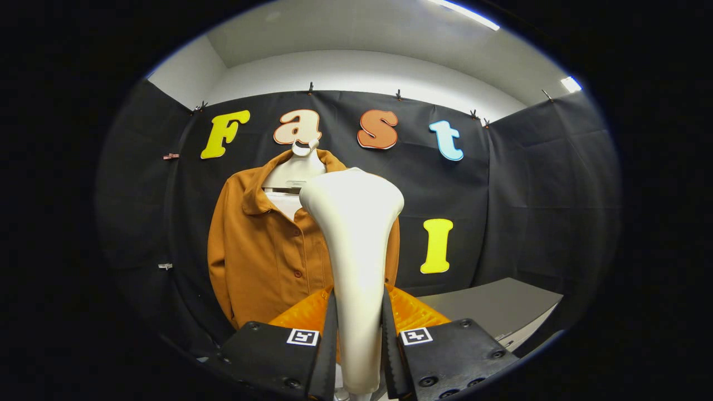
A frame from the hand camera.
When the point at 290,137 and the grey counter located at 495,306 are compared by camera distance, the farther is the point at 290,137.
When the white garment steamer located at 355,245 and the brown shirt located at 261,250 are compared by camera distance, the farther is the brown shirt.
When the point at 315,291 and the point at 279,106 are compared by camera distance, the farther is the point at 279,106.
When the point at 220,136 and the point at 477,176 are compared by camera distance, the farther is the point at 477,176.
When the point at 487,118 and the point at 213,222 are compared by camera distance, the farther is the point at 487,118.
